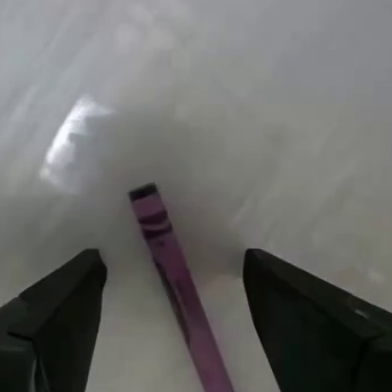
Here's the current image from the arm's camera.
(1) Could you check which is nearer to the camera, the purple crayon at (169, 263) or the surface at (80, 308)?
Solution: surface at (80, 308)
(2) Can you tell how far the surface at (283, 296) is from the camera in cm? Digits only.
Solution: 8.5
(3) Determine the additional camera distance of the surface at (219, 97) over the surface at (321, 343). Measure in cm. Digits only.
Solution: 2.4
(4) Depth estimate for the surface at (32, 111), please. Measure in cm. Digits only.
Solution: 8.6
(5) Compute the depth of the surface at (88, 219) in camera coordinates. Measure in cm. Digits only.
Solution: 9.3
(6) What's the length of the vector from the purple crayon at (169, 263) to the surface at (283, 296) in cm? Digits only.
Solution: 3.1
(7) I need the actual distance from the surface at (32, 111) to the surface at (80, 308), not the on-screen one. Measure in cm. Digits only.
Solution: 4.9
(8) If I'm looking through this camera, how far away is the surface at (207, 12) in cm? Digits only.
Solution: 9.2
